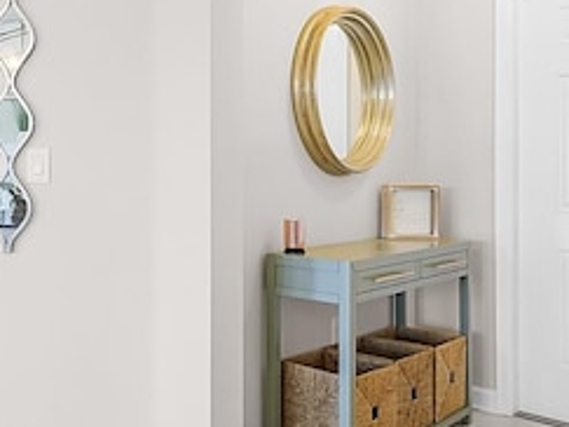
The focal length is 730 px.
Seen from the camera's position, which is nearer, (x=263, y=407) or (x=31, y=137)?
(x=31, y=137)

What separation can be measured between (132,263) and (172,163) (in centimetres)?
39

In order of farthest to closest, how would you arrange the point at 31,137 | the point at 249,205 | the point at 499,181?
the point at 499,181 → the point at 249,205 → the point at 31,137

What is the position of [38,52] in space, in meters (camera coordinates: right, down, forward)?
(-0.86, -0.56, 2.42)

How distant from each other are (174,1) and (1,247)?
1.04m

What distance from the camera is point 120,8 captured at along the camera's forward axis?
8.12ft

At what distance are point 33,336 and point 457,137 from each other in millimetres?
2306

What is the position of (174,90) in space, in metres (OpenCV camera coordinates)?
(-0.38, -0.42, 2.47)

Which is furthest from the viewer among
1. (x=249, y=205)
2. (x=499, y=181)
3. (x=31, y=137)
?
(x=499, y=181)

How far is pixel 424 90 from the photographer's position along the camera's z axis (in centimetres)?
389

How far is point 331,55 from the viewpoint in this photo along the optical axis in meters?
3.34

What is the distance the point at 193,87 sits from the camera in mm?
2421

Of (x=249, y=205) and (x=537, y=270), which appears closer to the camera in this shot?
(x=249, y=205)

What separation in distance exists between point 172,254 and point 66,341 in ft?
1.60

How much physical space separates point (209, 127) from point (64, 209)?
594 mm

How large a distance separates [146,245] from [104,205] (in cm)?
21

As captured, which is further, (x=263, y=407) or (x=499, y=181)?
(x=499, y=181)

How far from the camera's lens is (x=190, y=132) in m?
2.44

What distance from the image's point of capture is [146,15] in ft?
8.21

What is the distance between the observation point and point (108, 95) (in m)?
2.49

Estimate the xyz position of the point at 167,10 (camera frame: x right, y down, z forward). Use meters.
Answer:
(-0.41, -0.70, 2.47)

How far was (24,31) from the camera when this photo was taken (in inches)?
94.3

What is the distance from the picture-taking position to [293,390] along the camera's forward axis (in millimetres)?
2872
